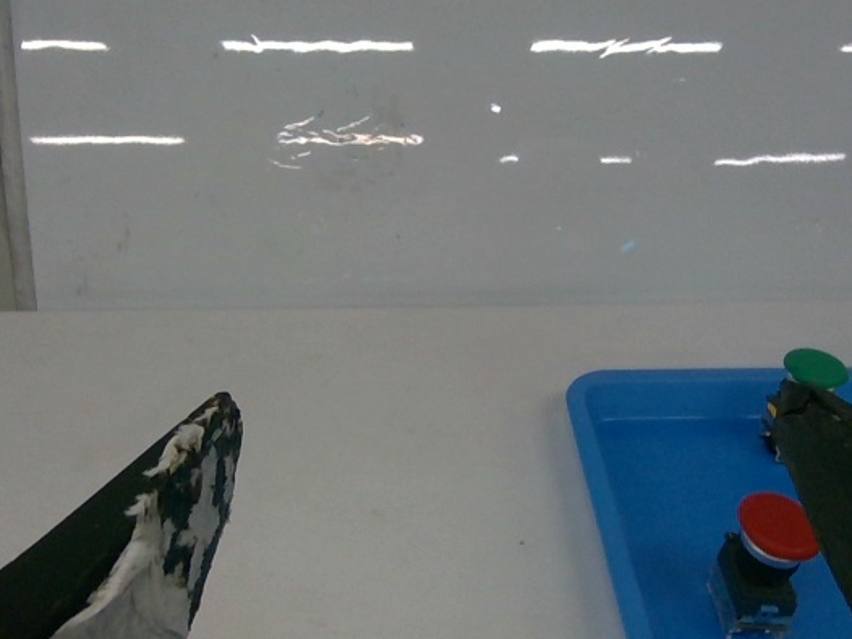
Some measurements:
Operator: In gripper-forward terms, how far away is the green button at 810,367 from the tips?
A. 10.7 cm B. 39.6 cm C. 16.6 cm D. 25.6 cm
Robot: D.
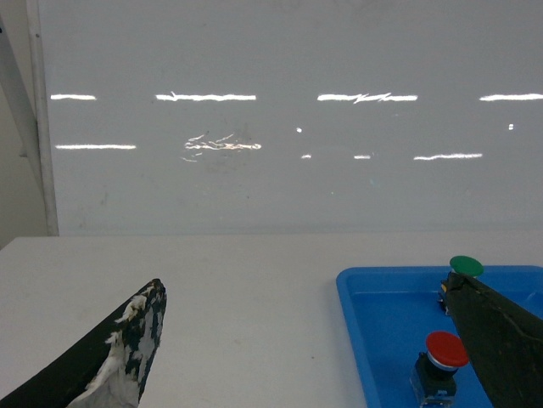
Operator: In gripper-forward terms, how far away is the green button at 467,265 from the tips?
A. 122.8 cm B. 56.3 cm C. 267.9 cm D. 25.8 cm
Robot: D.
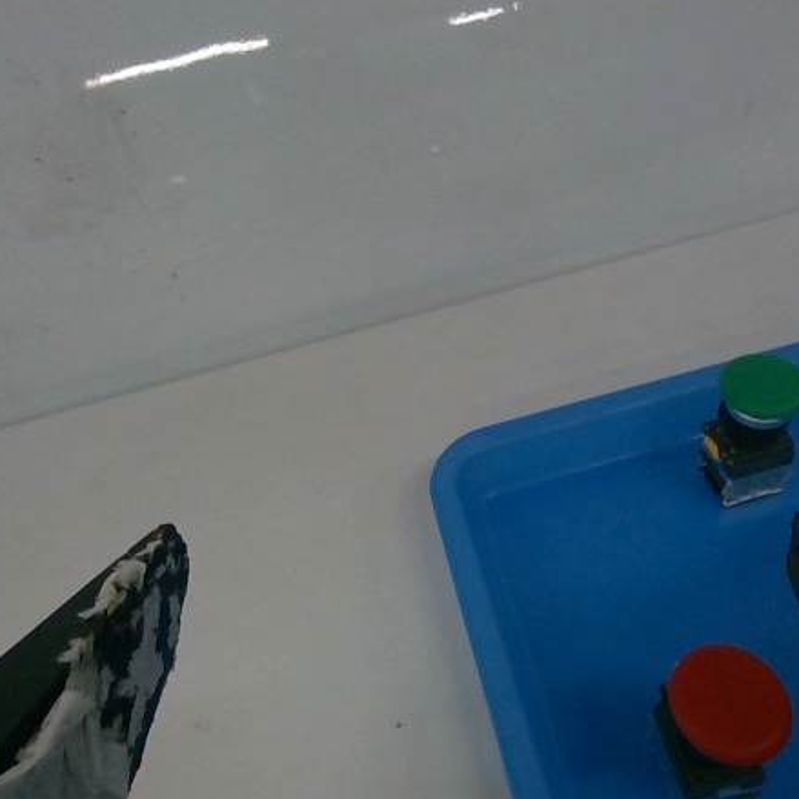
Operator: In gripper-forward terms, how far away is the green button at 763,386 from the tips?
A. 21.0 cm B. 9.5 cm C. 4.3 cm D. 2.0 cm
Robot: A.
